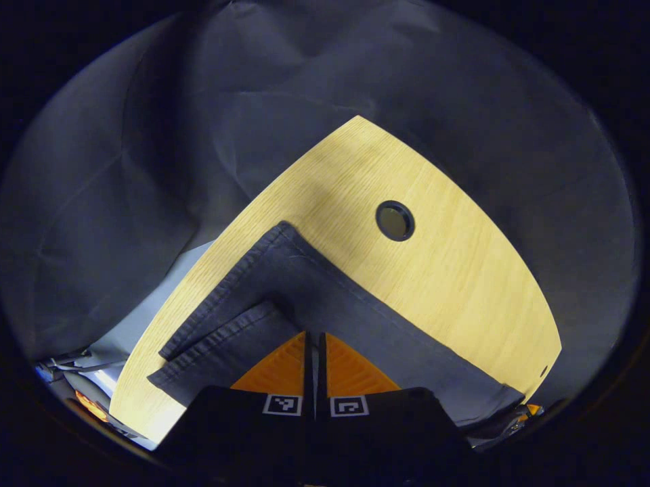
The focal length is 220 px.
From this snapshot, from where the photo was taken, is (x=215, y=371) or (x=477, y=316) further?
(x=477, y=316)

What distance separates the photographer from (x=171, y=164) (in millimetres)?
420

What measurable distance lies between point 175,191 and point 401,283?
641 millimetres

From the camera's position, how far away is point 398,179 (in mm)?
288

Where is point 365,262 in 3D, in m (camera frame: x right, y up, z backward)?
(0.047, -0.025, -0.245)

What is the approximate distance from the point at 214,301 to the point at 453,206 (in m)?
0.363

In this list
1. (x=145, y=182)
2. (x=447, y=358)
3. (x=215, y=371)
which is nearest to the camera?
(x=215, y=371)

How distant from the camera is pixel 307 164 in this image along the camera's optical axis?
26.3 cm

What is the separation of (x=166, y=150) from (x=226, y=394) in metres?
0.559

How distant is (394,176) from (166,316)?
0.353m

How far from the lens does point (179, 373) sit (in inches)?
5.90

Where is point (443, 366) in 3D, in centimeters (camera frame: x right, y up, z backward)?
(16.8, -19.3, -22.2)

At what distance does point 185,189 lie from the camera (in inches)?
21.74

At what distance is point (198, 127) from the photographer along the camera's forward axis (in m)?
0.383

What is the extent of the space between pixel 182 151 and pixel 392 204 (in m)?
0.517

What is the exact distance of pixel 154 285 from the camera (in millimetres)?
795

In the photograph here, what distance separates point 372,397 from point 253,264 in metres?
0.182

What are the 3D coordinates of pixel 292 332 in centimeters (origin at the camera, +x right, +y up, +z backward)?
(-3.1, -9.9, -19.5)

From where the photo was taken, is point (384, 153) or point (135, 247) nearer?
point (384, 153)

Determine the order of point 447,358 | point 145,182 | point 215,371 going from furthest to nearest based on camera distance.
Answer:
1. point 145,182
2. point 447,358
3. point 215,371

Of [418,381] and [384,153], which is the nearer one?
[418,381]

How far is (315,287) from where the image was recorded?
0.219m

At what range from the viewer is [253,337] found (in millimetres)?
184
